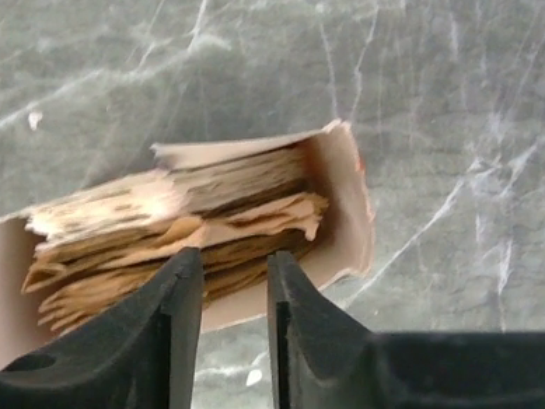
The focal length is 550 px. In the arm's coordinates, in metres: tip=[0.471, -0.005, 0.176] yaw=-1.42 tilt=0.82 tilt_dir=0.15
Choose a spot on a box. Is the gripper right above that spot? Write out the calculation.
Box: pixel (0, 245)
Where the gripper would land: (247, 222)
Error right in the picture ≈ -0.088 m
Error up in the picture ≈ -0.006 m
Picture right, in the arm's axes = (cos(yaw), sin(yaw)) = (cos(-1.42), sin(-1.42)) = (0.150, -0.989)
Picture up, in the arm's axes = (-sin(yaw), cos(yaw)) = (0.989, 0.150)
Move = error right · picture right + error up · picture up = -0.088 · (0.150, -0.989) + (-0.006) · (0.989, 0.150) = (-0.019, 0.086) m
Goal = tip + move = (0.471, -0.005) + (-0.019, 0.086) = (0.452, 0.081) m
Length of the move = √((-0.019)² + 0.086²) = 0.088 m
Lined up (within 0.02 m)? 0.088 ≥ 0.02, so no
